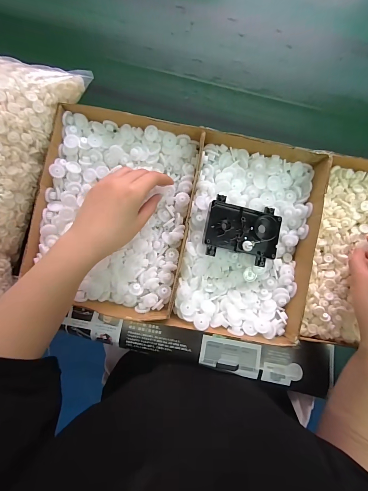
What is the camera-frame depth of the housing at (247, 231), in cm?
35.7
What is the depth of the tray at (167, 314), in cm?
36.6
